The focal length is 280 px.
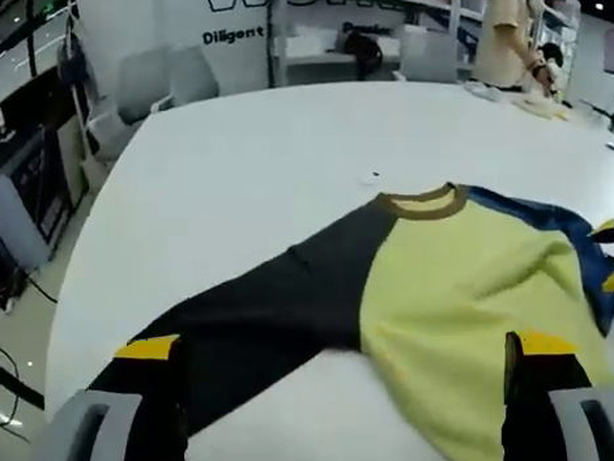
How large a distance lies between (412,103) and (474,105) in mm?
266

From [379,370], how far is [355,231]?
159 mm

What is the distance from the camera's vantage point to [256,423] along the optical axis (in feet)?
0.556

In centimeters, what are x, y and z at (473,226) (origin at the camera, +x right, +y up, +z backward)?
(20.9, 0.3, -30.4)

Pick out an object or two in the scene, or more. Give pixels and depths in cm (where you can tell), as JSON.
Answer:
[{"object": "brown collar", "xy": [423, 204], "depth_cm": 34.1}, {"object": "blue sleeve", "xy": [571, 235]}, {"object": "standing person", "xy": [506, 26], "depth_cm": 79.0}, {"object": "black sleeve", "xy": [251, 320], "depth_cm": 22.1}, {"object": "white table", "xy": [258, 152], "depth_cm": 47.4}]

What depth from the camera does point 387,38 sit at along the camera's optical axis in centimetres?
177.8

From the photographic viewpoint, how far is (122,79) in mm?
1337

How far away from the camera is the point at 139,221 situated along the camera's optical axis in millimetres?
349

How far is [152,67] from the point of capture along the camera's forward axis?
4.491ft

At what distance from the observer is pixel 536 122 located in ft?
2.229

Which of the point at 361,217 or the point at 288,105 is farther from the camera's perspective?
the point at 288,105

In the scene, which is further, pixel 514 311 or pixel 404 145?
pixel 404 145

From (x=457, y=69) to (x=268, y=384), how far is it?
2.790m

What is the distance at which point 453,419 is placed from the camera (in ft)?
0.500

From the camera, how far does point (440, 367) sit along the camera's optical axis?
18.7 centimetres

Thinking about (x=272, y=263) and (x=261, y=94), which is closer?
(x=272, y=263)

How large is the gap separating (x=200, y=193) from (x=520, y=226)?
1.513 ft

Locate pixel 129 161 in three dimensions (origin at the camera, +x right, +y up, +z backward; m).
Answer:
(-0.388, 0.140, -0.497)
